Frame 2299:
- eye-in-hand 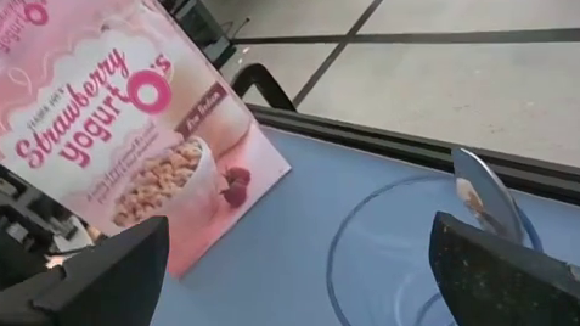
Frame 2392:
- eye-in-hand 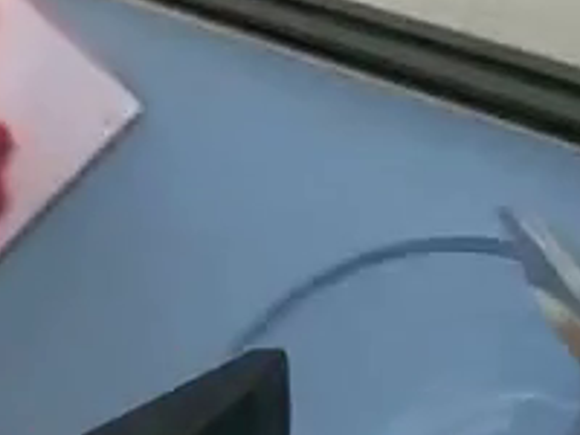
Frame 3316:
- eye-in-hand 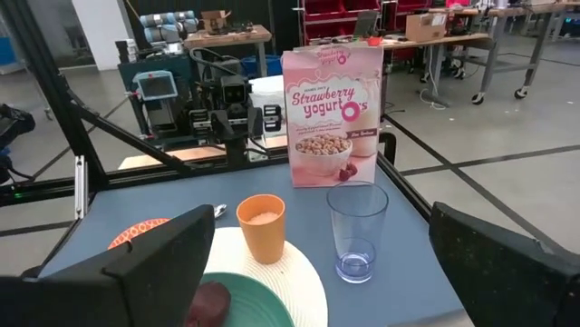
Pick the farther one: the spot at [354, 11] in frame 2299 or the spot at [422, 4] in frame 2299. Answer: spot at [354, 11] in frame 2299
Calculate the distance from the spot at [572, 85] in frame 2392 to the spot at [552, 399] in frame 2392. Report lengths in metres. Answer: 0.11
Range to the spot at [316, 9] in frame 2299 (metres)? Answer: 2.67
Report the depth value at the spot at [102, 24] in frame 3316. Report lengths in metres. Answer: 4.49
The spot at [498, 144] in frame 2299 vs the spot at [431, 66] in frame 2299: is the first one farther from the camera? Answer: No
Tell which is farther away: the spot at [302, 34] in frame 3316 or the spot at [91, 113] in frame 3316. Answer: spot at [302, 34] in frame 3316
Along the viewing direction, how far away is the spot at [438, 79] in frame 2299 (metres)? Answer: 1.66
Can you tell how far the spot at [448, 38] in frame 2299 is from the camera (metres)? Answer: 1.79
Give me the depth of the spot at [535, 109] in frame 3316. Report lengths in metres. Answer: 3.08
